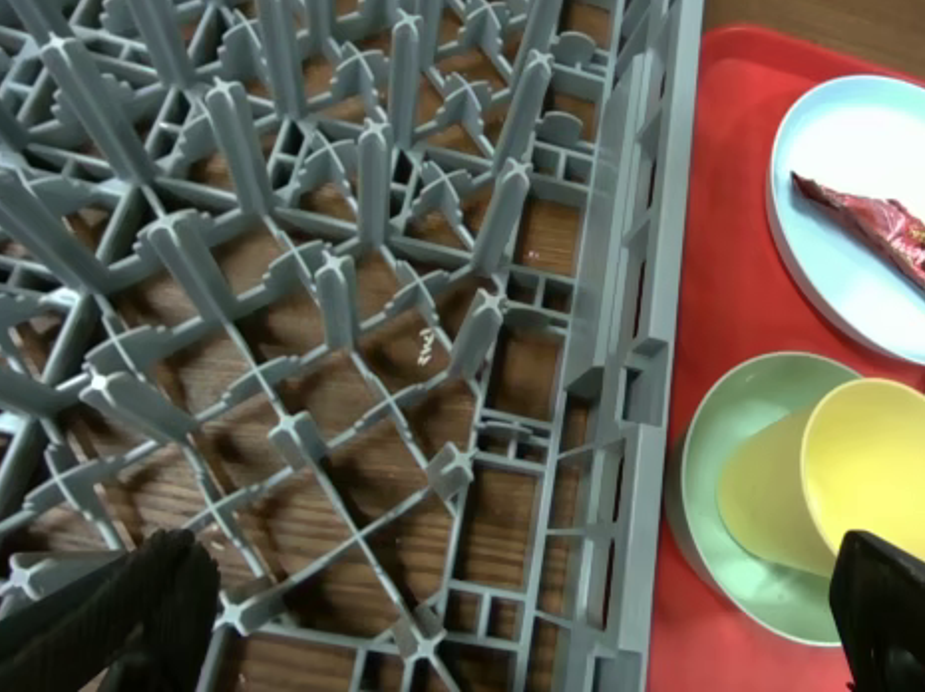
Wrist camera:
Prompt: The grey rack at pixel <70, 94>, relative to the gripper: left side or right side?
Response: left

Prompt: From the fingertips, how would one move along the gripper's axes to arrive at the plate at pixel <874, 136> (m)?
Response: 0.215 right / 0.010 up / 0.338 forward

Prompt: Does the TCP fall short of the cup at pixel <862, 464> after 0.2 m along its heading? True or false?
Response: false

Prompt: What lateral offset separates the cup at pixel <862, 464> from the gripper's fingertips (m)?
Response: 0.144 right

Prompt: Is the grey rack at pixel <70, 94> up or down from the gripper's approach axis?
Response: up

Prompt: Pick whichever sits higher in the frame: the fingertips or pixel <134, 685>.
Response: the fingertips

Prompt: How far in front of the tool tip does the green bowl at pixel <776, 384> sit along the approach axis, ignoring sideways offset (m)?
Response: 0.190

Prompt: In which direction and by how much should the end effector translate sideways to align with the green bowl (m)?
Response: 0.118 right

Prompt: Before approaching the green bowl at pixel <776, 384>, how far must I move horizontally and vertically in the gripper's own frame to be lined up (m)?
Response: 0.118 right / 0.080 down

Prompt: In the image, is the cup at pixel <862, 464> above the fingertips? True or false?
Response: true

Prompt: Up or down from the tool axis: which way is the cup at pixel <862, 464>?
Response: down

